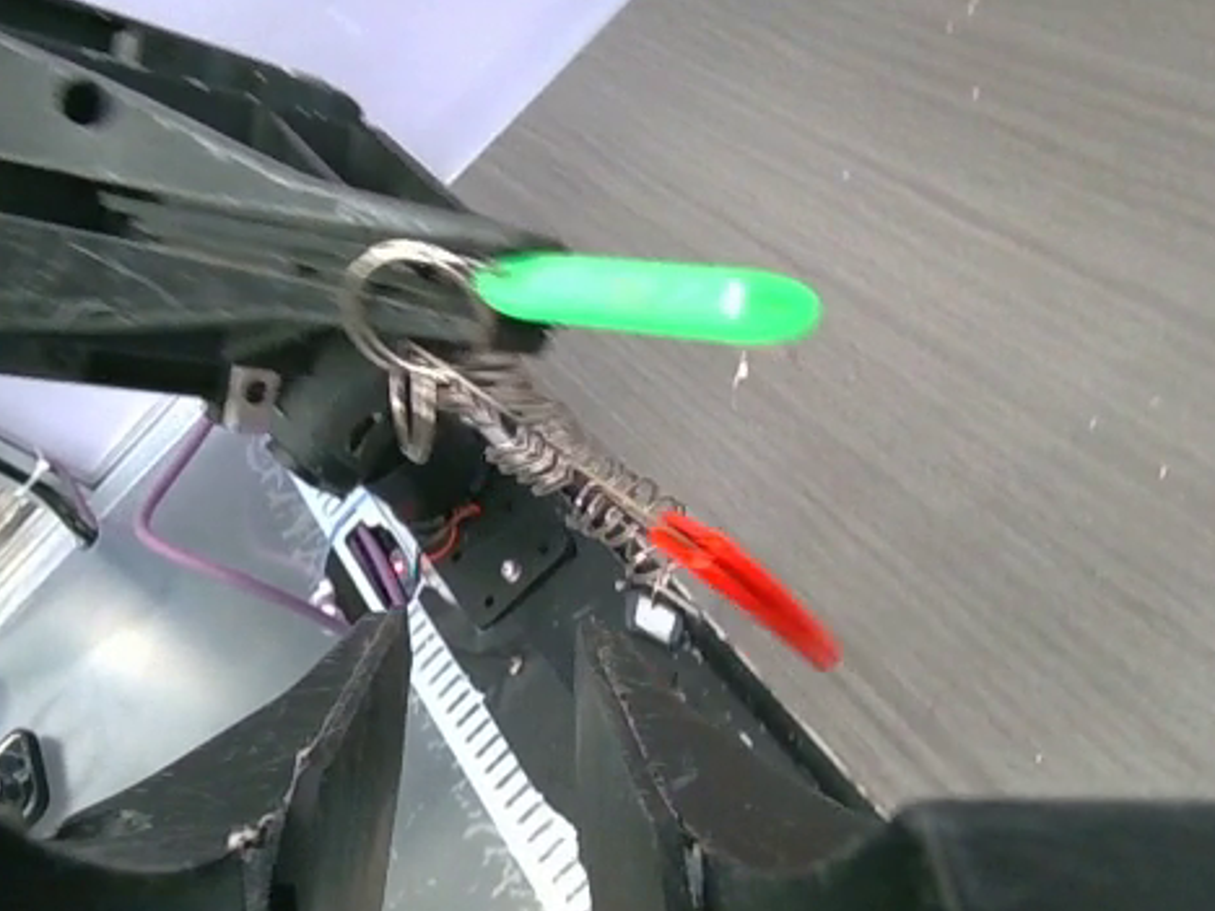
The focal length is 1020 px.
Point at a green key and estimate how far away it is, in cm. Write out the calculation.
Position in the image: (567, 291)
Endpoints: (473, 282), (820, 312)
Size in pixels = √((820 - 473)² + (312 - 282)²) = 348 px
Real size ≈ 5.0 cm
Depth = focal length × real size / size in pixels = 1020 × 5.0 / 348 = 14.7 cm
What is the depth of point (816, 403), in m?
0.49
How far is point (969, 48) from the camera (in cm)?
53.4
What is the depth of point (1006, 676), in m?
0.39
